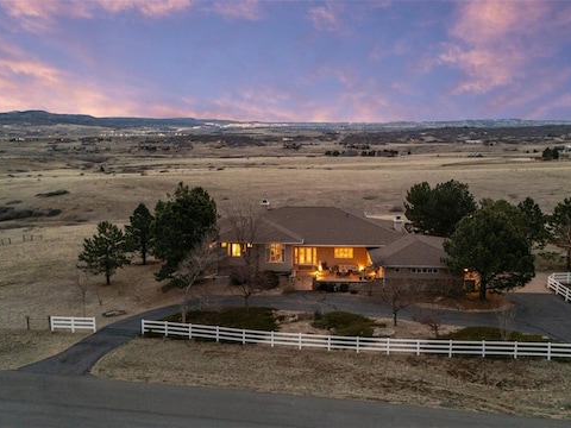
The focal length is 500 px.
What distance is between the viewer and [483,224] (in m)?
30.8

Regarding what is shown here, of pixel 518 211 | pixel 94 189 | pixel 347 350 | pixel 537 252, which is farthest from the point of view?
pixel 94 189

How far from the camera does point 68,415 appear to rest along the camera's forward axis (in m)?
18.6

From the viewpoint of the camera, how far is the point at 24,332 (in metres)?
28.5

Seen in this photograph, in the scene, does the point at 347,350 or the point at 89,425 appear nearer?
the point at 89,425

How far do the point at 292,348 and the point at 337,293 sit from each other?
10247mm

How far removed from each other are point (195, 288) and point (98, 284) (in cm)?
810

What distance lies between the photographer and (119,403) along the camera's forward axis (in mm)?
19463

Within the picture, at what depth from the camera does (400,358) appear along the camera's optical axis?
23631 millimetres

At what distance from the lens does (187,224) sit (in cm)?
3541

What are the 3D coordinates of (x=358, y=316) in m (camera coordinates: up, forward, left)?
(-6.12, 29.38, -4.36)

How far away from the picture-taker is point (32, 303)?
33520 mm

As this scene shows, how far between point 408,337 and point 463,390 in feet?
20.9

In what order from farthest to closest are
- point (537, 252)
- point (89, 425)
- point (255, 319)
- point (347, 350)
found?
1. point (537, 252)
2. point (255, 319)
3. point (347, 350)
4. point (89, 425)

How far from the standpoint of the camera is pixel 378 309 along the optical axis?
31.0m

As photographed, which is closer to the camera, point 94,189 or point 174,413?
point 174,413

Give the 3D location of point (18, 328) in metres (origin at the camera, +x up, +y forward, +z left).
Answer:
(-6.49, 29.10, 15.04)

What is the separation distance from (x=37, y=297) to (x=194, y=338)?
1410 centimetres

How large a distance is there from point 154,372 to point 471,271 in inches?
803

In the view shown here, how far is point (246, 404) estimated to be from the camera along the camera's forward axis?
1898 centimetres

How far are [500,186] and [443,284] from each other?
153 feet

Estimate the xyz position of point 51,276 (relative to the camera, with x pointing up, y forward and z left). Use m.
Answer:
(-4.84, 39.75, 18.05)
